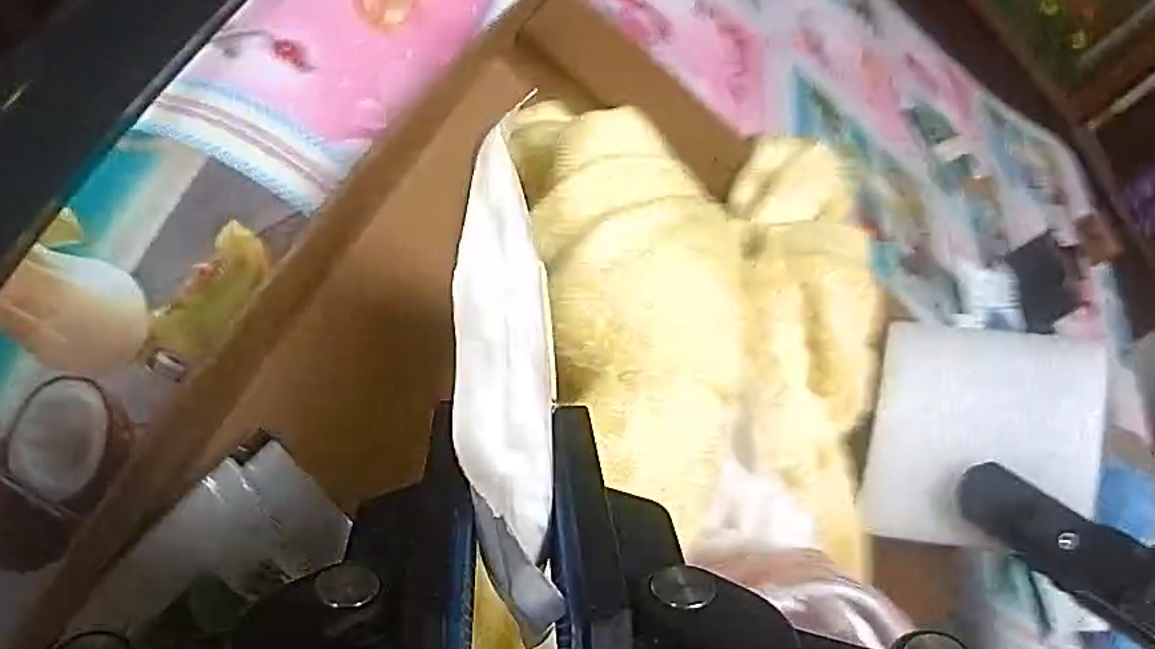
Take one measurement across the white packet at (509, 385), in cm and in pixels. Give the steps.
Real size ≈ 1.4 cm
Endpoints: (454, 388), (554, 384)
Apparent size = √((554 − 454)² + (388 − 384)²) = 100 px
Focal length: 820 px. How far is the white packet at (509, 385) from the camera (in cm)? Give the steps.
Distance from the camera = focal length × real size ÷ apparent size = 820 × 1.4 ÷ 100 = 11.5 cm
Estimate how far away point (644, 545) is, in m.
0.089
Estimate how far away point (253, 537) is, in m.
0.135
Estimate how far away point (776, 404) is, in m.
0.212
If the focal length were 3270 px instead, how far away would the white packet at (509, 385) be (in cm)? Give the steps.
Distance from the camera = focal length × real size ÷ apparent size = 3270 × 1.4 ÷ 100 = 45.8 cm
